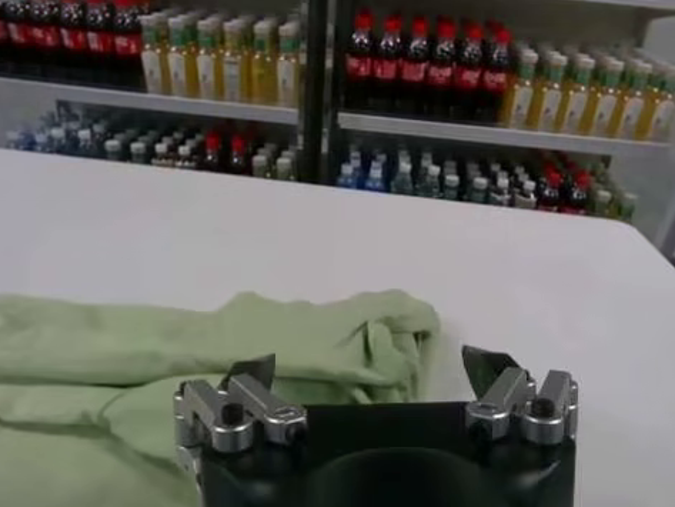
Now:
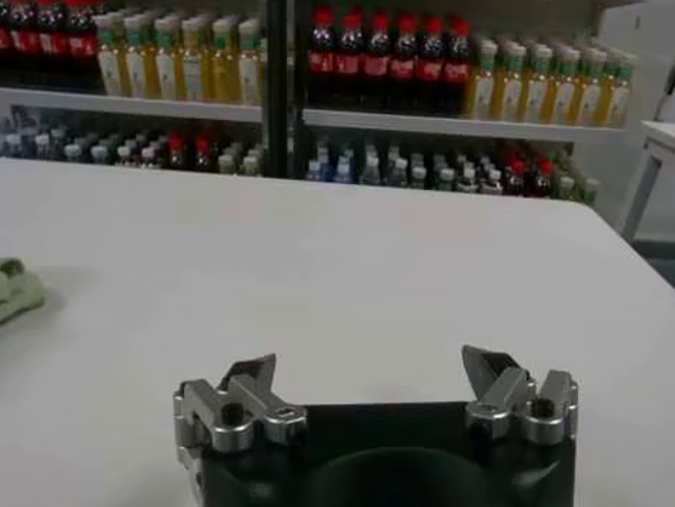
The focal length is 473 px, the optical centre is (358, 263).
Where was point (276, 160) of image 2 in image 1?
[309, 162]
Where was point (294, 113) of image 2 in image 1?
[330, 116]
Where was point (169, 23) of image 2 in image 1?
[211, 24]
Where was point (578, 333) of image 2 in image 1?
[618, 358]
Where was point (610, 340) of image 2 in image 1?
[652, 367]
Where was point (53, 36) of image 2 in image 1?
[100, 34]
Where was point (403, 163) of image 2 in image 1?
[436, 170]
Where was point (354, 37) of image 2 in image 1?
[393, 43]
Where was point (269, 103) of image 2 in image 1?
[305, 105]
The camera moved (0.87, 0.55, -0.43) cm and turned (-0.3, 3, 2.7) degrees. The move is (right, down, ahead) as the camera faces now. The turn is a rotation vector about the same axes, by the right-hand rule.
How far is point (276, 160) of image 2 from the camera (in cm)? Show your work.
Same point in image 1: (309, 162)
Lens distortion: small
Corrected for the turn = (309, 162) rotated by (0.3, -3, -2.7) degrees = (279, 162)
Parallax in x = 279 - 276 = 3 px, too small to triangulate
Depth by eye: about 121.3 cm
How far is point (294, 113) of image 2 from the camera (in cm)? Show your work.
Same point in image 1: (330, 116)
Lens distortion: small
Corrected for the turn = (330, 116) rotated by (0.3, -3, -2.7) degrees = (298, 115)
Parallax in x = 298 - 294 = 4 px, too small to triangulate
Depth by eye: about 120.1 cm
